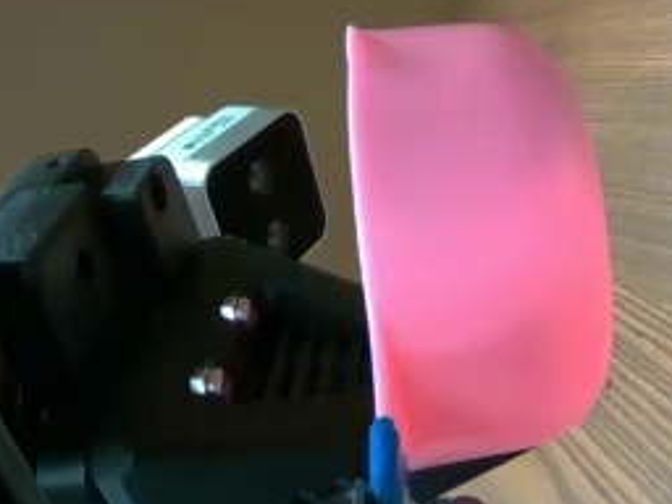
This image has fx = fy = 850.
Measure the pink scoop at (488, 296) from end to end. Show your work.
Real size ≈ 6.2 cm
Edge pixels: (460, 28), (505, 448)
Apparent size = √((505 - 460)² + (448 - 28)²) = 422 px
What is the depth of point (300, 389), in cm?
15.4
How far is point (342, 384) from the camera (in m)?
0.157
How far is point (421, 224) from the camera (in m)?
0.110
